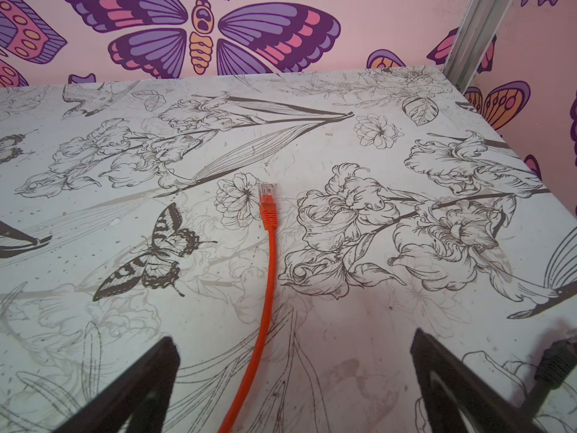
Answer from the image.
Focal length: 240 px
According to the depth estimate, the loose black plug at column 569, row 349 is 14.2cm from the camera.
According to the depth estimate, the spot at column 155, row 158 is 27.4cm from the camera.
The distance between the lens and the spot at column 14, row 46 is 35.7cm.
